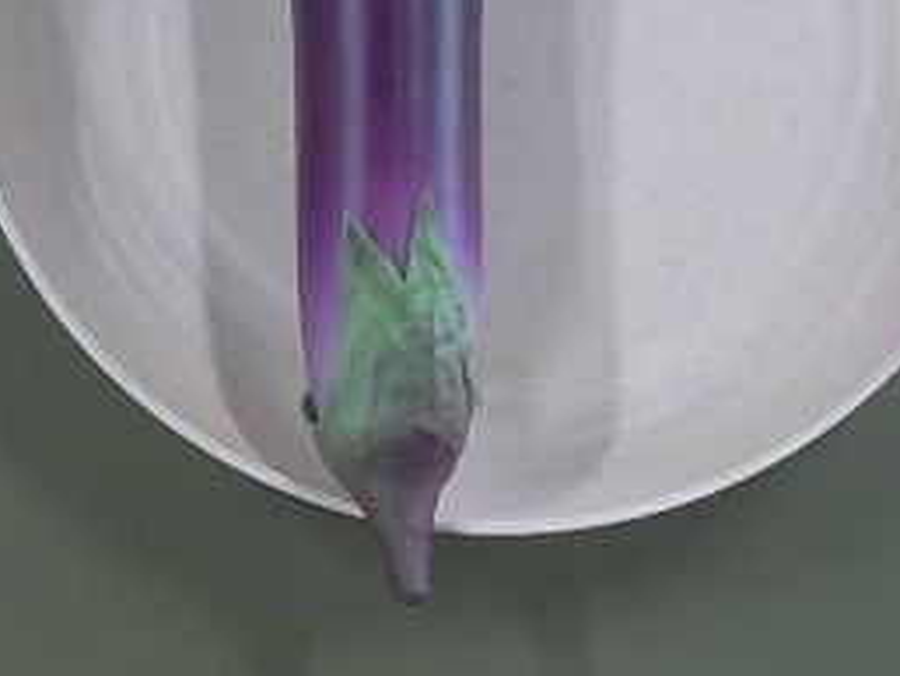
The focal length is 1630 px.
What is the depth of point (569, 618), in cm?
36.0
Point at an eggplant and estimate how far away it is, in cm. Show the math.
Position in the image: (379, 22)
Endpoints: (295, 154), (481, 154)
Size in the image = 481 − 295 = 186 px
True size ≈ 3.8 cm
Distance = focal length × true size / size in the image = 1630 × 3.8 / 186 = 33.3 cm
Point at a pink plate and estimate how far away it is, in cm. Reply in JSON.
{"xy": [768, 96], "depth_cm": 36.0}
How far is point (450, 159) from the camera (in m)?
0.33
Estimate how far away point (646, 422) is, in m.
0.36
